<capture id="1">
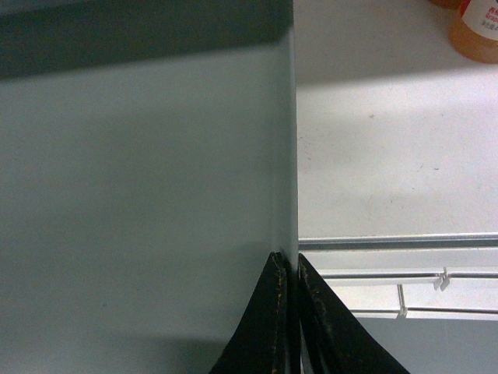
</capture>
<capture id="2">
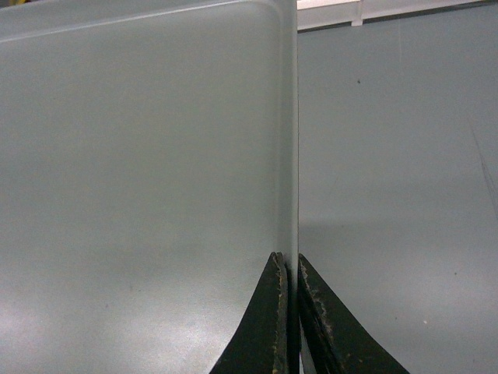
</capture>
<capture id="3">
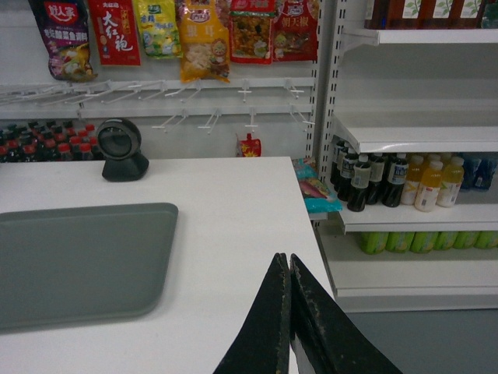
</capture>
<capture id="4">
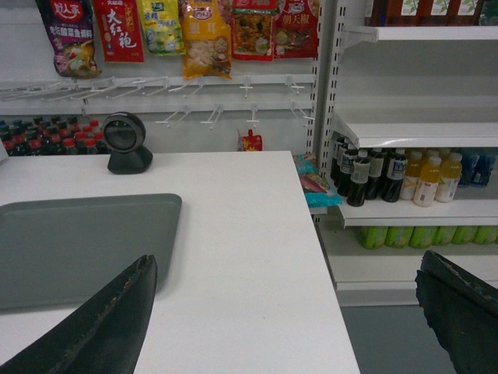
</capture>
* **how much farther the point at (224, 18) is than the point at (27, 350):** 94.8 centimetres
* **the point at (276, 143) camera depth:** 128.0 centimetres
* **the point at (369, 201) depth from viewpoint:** 115.4 centimetres
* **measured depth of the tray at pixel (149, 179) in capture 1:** 12.9 centimetres
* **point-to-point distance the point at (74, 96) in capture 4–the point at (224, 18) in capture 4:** 62.3 centimetres
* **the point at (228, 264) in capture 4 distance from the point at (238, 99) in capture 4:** 85.6 centimetres
